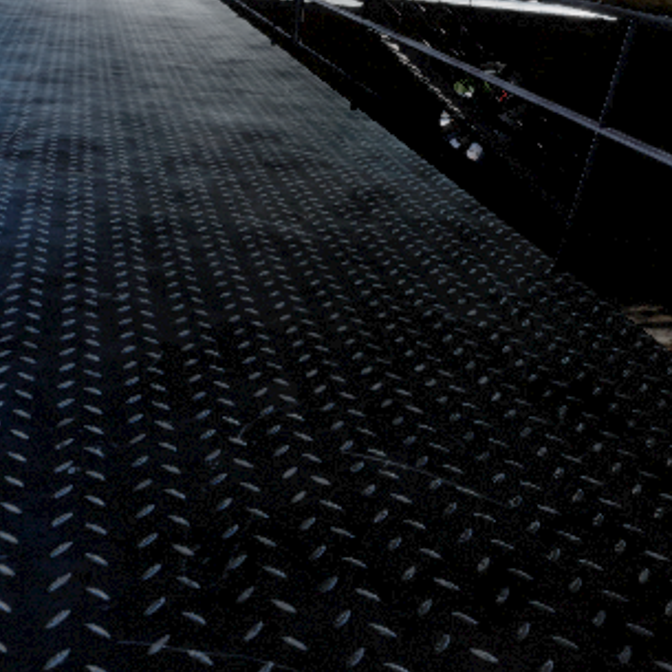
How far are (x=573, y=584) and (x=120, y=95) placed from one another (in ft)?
11.0

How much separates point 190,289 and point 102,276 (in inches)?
9.0

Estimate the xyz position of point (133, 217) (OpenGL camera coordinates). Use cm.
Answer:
(-62, 35, -222)

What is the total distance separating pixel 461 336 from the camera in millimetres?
1752

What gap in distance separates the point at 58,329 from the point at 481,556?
1.03 meters

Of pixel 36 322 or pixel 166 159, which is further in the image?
pixel 166 159

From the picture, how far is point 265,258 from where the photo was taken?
2045mm

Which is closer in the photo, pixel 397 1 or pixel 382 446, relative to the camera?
pixel 382 446

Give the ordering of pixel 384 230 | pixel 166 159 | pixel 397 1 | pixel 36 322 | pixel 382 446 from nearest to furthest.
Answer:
pixel 382 446
pixel 36 322
pixel 384 230
pixel 166 159
pixel 397 1

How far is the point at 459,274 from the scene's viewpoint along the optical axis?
2.11m

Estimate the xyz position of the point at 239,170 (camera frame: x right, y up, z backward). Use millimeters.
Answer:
(-365, 594, -2773)

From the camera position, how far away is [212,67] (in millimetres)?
4650

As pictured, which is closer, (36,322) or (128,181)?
(36,322)

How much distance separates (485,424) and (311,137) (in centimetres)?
224

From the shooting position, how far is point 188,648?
85 centimetres

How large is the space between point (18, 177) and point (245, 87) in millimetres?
2050

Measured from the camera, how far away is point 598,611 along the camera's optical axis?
0.99 metres

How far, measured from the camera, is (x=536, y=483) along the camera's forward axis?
125cm

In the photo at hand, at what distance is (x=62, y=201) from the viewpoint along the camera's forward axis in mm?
2270

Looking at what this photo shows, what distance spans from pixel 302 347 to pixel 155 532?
0.67m

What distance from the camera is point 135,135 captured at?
10.0ft

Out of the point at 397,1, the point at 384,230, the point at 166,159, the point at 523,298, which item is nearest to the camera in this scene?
the point at 523,298

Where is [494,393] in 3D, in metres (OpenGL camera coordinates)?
(0.34, -0.13, -1.52)
